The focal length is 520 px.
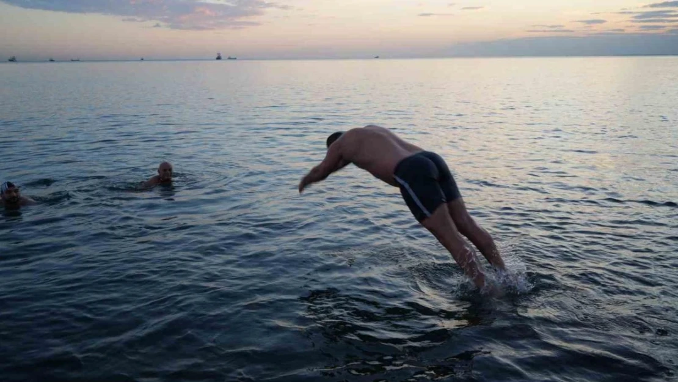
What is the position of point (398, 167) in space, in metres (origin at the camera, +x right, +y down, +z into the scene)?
(0.77, -0.31, 6.74)

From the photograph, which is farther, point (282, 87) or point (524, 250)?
point (282, 87)

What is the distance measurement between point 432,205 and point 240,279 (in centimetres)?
325

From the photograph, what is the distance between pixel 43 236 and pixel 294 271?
5.35 meters

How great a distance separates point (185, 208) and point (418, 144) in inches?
461

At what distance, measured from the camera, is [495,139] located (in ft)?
76.4

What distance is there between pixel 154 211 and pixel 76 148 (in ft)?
35.3

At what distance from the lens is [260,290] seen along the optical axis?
24.9 feet

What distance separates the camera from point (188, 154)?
19766 mm

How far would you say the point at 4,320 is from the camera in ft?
21.7

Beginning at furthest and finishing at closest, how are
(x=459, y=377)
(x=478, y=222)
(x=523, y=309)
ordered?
(x=478, y=222) → (x=523, y=309) → (x=459, y=377)

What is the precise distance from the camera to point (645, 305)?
6832 millimetres

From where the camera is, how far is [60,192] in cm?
1359

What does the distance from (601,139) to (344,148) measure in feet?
60.5

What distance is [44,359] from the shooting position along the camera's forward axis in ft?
18.8

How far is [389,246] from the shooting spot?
9484 mm

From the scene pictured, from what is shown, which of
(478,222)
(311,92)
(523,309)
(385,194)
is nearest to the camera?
(523,309)

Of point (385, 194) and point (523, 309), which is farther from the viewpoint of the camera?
point (385, 194)

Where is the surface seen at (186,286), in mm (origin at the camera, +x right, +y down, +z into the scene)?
(-2242, 1402, 7703)

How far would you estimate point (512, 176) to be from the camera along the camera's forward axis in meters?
15.5

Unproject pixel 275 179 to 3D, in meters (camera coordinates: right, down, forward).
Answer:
(-1.89, -0.33, 15.52)

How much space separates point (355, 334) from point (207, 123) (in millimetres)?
24941

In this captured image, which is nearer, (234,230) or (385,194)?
(234,230)
